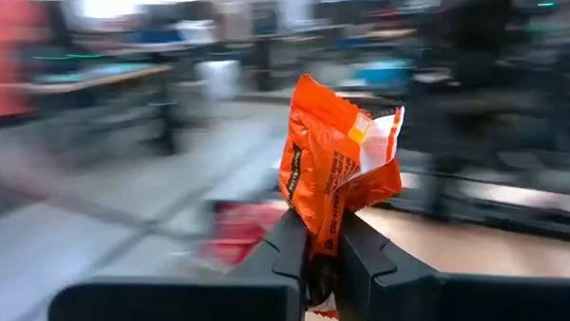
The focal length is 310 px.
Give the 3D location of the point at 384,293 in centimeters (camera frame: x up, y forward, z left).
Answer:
(-2.4, 5.4, -1.8)

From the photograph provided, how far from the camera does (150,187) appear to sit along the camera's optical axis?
267.1 cm

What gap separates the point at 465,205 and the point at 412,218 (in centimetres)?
10.8

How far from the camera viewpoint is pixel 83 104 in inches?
137.30

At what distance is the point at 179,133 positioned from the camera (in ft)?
13.062

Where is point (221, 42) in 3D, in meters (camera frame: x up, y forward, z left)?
(1.768, 4.616, 0.947)

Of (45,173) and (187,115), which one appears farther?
(187,115)

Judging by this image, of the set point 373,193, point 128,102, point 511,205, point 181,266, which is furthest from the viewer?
point 128,102

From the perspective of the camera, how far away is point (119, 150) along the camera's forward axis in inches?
140.82

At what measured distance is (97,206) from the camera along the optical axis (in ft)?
7.943

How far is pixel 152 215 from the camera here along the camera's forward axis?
226.5 cm

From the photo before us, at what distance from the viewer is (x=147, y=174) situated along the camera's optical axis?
292.2 centimetres

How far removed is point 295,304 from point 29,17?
14.200 feet

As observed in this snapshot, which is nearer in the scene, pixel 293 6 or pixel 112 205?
pixel 112 205

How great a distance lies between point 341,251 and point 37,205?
3.127m

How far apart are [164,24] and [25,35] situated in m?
1.544

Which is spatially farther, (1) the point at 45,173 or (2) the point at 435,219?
(1) the point at 45,173

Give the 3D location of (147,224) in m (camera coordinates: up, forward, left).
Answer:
(-0.451, 2.148, 0.960)

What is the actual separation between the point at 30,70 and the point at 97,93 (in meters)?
0.632

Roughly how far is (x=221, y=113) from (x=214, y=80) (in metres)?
0.548

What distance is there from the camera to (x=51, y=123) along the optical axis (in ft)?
11.136

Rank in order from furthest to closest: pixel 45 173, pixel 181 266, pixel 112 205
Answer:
pixel 45 173 → pixel 112 205 → pixel 181 266

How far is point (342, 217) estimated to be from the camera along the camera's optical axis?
0.088m
